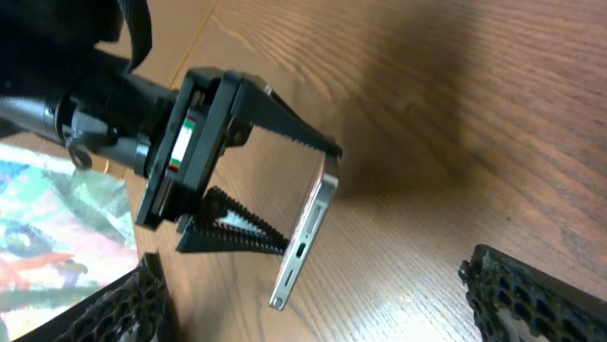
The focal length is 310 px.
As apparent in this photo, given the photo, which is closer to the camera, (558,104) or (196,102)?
(196,102)

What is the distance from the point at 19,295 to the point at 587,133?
1243 mm

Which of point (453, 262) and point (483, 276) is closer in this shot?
point (483, 276)

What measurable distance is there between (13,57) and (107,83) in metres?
0.043

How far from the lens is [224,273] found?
0.400 m

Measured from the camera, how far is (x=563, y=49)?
0.698 feet

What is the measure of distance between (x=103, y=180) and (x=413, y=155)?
830 millimetres

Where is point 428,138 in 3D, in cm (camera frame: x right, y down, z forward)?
(10.5, -2.7, 26.2)

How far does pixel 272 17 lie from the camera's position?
50.1 centimetres

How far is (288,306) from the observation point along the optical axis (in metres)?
0.313

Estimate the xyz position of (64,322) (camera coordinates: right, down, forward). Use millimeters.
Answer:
(-50, 31, 64)

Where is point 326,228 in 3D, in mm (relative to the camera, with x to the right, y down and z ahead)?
(23, 57, 308)

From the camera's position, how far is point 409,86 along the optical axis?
0.946ft

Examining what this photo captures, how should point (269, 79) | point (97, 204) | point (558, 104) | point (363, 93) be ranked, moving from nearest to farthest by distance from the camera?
point (558, 104) < point (363, 93) < point (269, 79) < point (97, 204)

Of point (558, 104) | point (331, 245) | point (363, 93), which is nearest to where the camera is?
point (558, 104)

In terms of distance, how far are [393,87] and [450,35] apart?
0.212 ft

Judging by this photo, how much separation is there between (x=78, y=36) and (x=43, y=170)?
76.5cm

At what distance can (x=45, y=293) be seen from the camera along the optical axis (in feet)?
2.961

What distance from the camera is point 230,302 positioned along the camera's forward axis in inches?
14.83

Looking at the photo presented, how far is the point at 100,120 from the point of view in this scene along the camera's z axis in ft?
0.537

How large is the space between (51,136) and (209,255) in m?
0.300

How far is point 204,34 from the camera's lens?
688 millimetres

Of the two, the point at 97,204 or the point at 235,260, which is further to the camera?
the point at 97,204
